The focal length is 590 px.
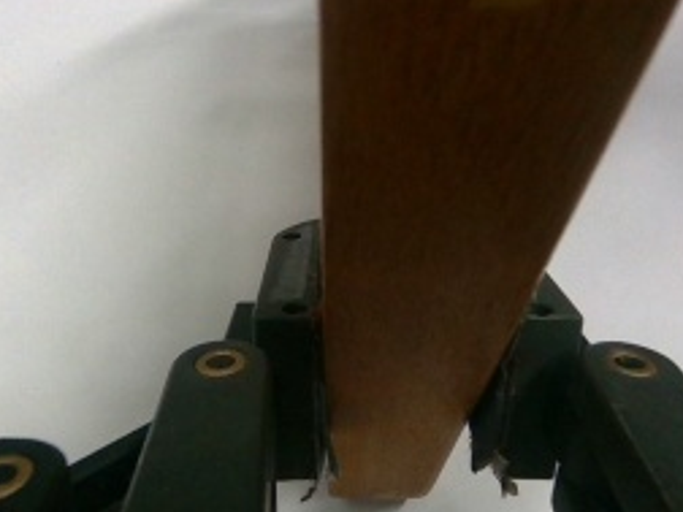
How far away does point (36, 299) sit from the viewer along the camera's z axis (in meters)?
0.142

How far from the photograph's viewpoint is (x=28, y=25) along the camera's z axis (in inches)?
8.10

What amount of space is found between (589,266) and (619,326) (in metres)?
0.018

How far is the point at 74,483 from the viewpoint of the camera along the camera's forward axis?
0.065 m

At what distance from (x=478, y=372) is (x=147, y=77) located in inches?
6.37

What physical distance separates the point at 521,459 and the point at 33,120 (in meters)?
0.168

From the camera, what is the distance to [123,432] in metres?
0.125

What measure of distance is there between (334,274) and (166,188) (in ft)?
0.378

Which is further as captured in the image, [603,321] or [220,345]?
[603,321]

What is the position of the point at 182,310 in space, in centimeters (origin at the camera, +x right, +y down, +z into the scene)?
(-3.9, 1.3, 14.3)

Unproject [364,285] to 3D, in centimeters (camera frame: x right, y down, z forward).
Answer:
(0.2, 0.3, 6.4)

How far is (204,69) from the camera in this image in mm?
198

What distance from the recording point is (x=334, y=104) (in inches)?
1.87

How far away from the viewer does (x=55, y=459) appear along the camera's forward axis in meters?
0.061

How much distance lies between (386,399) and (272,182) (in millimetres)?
102

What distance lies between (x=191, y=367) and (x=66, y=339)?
3.07 inches

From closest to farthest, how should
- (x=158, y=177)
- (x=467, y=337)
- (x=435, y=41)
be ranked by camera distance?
(x=435, y=41) → (x=467, y=337) → (x=158, y=177)

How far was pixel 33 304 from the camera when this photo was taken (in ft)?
0.463

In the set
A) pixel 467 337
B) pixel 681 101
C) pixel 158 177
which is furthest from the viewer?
pixel 681 101

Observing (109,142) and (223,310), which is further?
(109,142)

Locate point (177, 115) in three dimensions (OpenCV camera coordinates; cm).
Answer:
(-5.1, -4.4, 18.3)

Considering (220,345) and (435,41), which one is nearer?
(435,41)

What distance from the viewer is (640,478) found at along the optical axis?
0.192ft
